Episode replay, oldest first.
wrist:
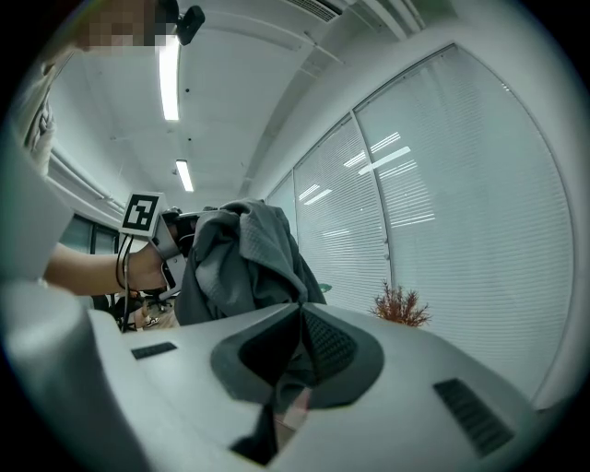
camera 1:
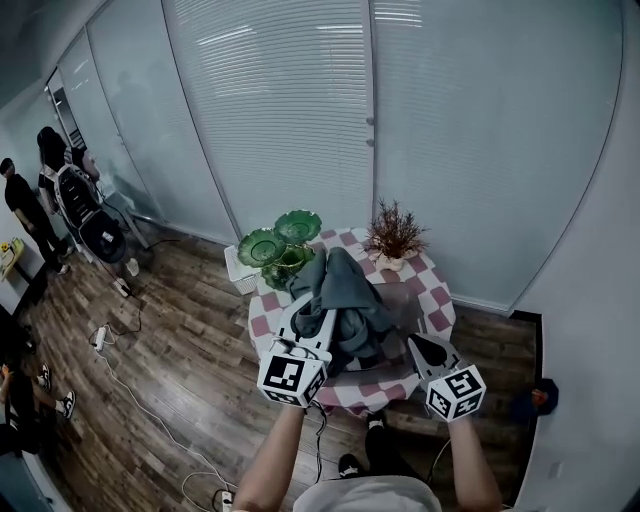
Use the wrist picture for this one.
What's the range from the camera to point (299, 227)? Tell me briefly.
Maybe 5.7 ft.
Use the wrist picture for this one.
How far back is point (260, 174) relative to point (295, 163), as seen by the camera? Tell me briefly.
Something like 4.4 ft.
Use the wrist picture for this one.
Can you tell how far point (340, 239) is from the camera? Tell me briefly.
3.8 ft, roughly.
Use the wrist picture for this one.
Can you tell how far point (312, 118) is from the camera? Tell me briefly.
Around 4.9 ft.
